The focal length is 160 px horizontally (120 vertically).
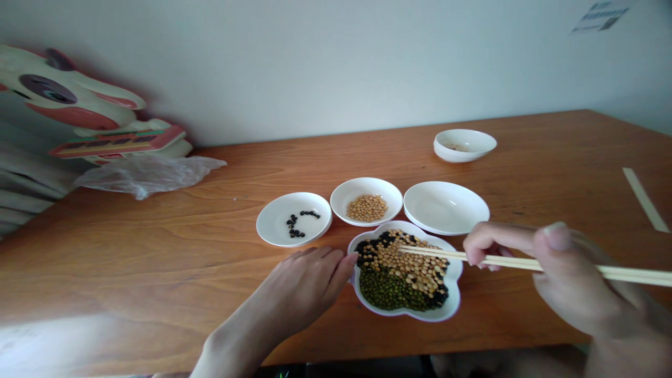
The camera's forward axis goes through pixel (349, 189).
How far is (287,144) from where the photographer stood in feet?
1.679

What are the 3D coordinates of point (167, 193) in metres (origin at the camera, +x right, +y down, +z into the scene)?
(-0.442, 0.013, 0.397)

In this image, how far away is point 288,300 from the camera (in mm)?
157

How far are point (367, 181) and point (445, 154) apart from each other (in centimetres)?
22.0

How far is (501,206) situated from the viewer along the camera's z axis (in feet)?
0.976

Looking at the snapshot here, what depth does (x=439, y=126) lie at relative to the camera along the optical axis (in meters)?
0.519

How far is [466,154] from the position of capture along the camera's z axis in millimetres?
361

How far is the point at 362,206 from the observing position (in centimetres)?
30.6

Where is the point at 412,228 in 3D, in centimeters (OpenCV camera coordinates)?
(9.7, 7.8, 24.8)

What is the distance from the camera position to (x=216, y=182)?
0.409 metres

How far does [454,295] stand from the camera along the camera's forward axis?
0.187 m

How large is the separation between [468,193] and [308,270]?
26.5 cm

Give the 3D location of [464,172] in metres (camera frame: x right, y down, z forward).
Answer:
(0.256, -0.049, 0.359)

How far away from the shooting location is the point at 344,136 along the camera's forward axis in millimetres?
519
